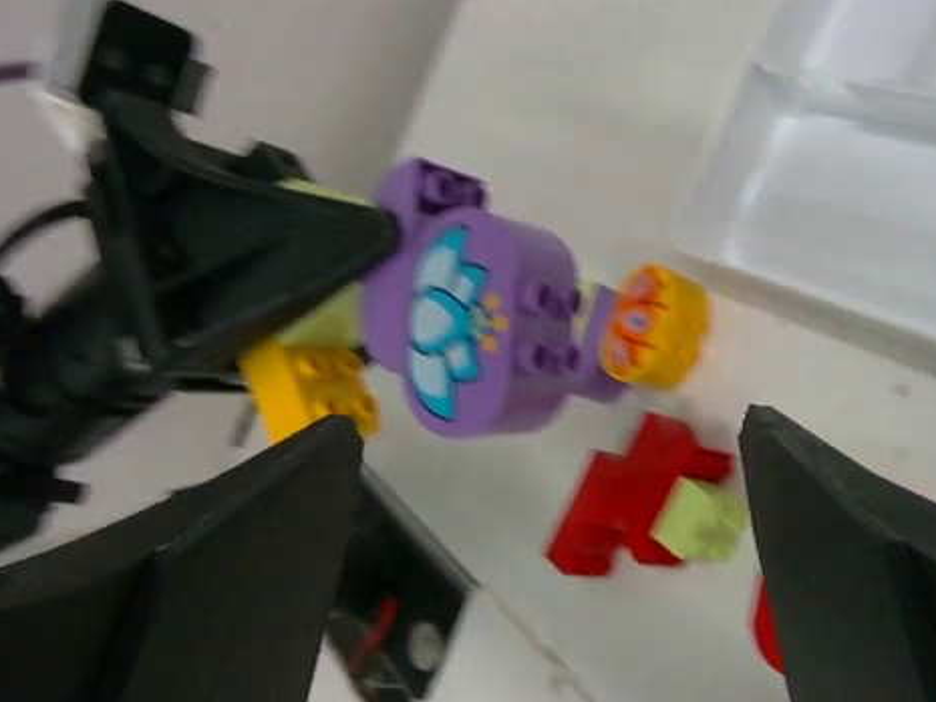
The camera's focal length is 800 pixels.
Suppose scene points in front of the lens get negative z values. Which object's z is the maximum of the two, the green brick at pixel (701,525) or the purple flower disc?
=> the purple flower disc
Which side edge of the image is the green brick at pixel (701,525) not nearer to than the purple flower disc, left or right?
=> left
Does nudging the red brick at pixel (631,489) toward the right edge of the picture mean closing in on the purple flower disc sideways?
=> no
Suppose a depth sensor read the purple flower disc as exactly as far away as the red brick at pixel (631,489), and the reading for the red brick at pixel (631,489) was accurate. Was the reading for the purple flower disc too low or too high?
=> too high
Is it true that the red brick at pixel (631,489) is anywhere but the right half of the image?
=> no
